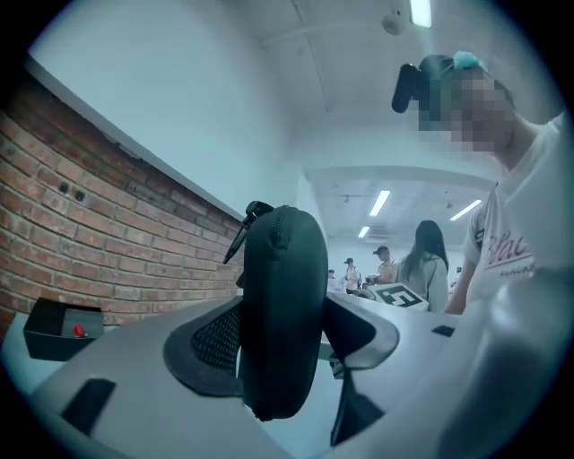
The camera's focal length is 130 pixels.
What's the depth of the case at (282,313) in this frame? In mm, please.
Roughly 87 millimeters.
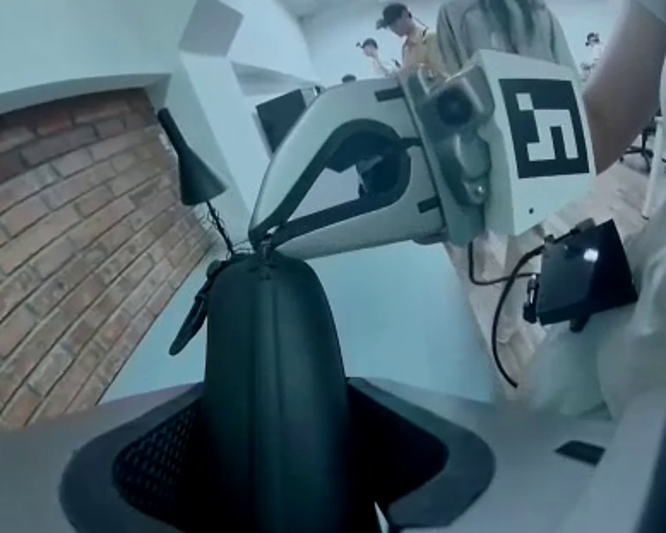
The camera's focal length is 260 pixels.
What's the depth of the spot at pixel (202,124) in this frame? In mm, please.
Roughly 759 millimeters.
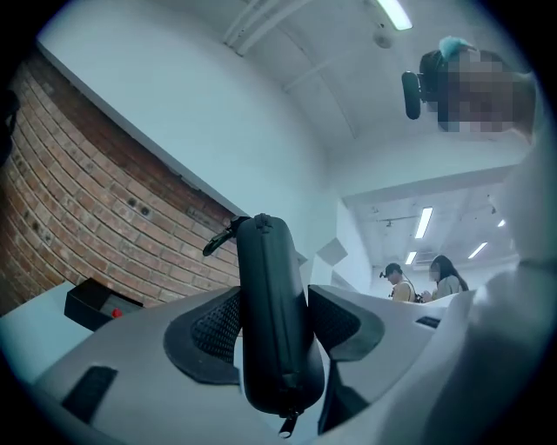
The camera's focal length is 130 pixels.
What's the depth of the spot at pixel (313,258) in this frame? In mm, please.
Roughly 1033 millimeters.
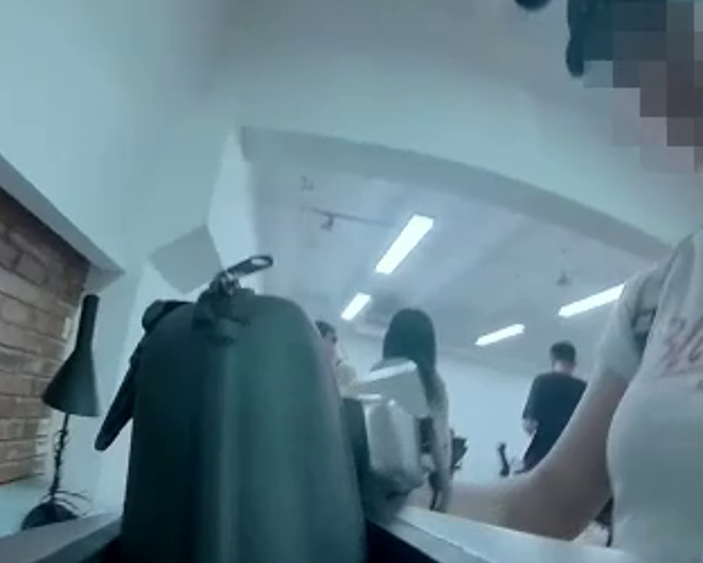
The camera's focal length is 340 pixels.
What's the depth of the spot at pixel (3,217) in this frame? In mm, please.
Roughly 491 millimeters.
